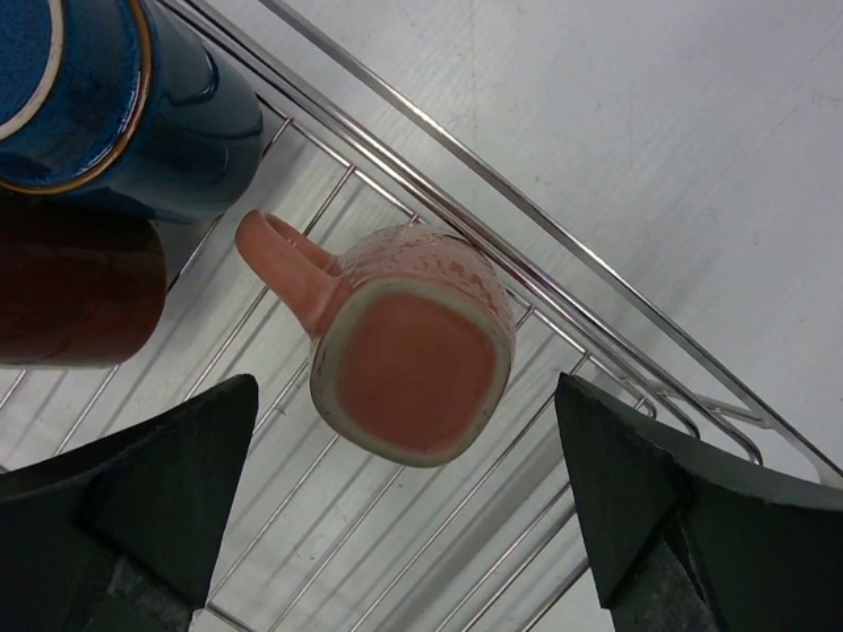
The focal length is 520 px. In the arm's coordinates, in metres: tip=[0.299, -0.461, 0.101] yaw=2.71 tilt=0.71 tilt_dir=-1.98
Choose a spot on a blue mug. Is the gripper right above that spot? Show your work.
Blue mug: pixel (127, 119)
Spot straight below the gripper: (401, 404)
Error right in the image ≈ -0.067 m
Error up in the image ≈ 0.076 m
Image right, in the arm's axes = (cos(yaw), sin(yaw)) = (cos(2.71), sin(2.71)) = (-0.908, 0.418)
Image up, in the arm's axes = (-sin(yaw), cos(yaw)) = (-0.418, -0.908)
Move = error right * image right + error up * image up = -0.067 * (-0.908, 0.418) + 0.076 * (-0.418, -0.908) = (0.029, -0.097) m
New position = tip + move = (0.299, -0.461) + (0.029, -0.097) = (0.328, -0.558) m
Distance to move = sqrt(0.029^2 + (-0.097)^2) = 0.101 m
Lined up (within 0.02 m)? 0.101 >= 0.02, so no
